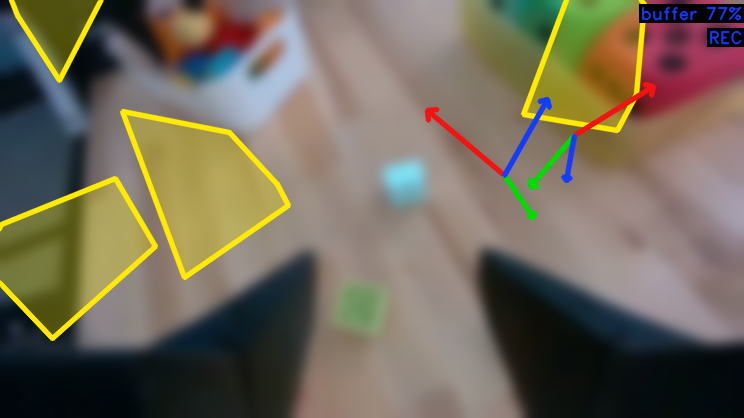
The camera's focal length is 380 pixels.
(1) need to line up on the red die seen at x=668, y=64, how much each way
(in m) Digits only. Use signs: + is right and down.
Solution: (0.192, -0.057)
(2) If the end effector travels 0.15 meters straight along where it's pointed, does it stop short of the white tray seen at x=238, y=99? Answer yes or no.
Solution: yes
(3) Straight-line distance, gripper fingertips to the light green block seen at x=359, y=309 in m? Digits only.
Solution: 0.173
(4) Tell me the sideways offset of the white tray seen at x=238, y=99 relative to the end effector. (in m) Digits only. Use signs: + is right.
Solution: -0.141
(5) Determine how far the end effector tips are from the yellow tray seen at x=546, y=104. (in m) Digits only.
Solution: 0.294
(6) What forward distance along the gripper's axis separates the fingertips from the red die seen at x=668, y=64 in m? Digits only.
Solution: 0.177
